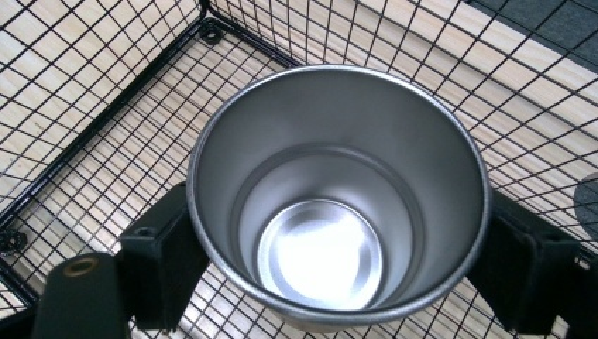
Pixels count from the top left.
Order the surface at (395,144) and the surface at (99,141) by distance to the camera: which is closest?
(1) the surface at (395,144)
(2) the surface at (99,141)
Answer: 1
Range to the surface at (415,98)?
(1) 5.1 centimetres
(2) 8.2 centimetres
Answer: 2
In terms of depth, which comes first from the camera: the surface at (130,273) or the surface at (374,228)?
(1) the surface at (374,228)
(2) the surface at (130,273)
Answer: 2
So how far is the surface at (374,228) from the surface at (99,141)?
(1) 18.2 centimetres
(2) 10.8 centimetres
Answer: 1
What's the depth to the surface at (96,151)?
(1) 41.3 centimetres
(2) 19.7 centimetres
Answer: 2
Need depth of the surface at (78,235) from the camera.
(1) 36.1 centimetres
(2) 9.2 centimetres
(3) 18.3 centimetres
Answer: 3
